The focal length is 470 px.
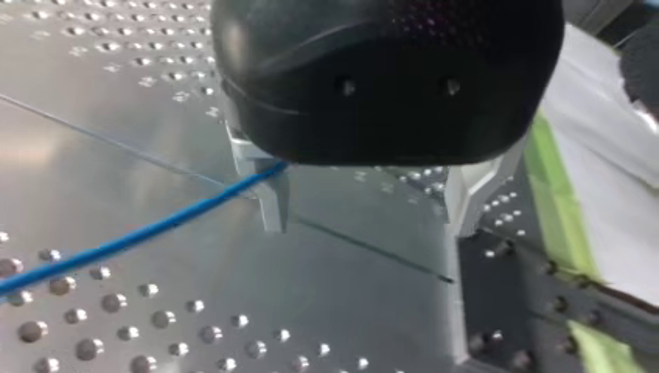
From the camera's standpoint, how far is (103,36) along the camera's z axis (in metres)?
0.282

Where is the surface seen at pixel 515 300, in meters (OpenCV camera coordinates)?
(0.111, 0.061, 0.292)

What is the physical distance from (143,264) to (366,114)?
15.5cm

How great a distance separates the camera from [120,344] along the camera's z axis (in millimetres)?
180

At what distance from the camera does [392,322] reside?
24.4cm

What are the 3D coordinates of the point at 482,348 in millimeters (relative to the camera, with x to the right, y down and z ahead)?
(78, 78, 250)

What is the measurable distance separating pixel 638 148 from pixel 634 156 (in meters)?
0.044

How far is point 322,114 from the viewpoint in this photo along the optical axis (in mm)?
83

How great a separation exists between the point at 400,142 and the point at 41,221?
0.567ft

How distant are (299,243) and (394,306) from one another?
0.061 meters

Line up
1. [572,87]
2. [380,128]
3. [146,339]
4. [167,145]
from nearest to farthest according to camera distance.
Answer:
[380,128]
[146,339]
[167,145]
[572,87]

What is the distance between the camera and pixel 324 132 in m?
0.087

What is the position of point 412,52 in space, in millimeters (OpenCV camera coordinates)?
(12, -23, 74)

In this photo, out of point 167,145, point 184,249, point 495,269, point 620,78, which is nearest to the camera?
point 184,249

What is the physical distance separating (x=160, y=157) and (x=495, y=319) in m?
0.206

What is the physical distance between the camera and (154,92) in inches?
10.71

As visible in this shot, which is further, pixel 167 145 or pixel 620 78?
pixel 620 78

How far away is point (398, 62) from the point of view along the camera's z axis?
0.247ft

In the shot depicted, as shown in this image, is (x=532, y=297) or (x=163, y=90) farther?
(x=532, y=297)

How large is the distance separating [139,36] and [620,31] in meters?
1.335

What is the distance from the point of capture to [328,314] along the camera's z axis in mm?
230

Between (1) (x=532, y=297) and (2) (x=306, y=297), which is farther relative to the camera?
(1) (x=532, y=297)

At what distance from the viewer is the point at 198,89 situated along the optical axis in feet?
0.950
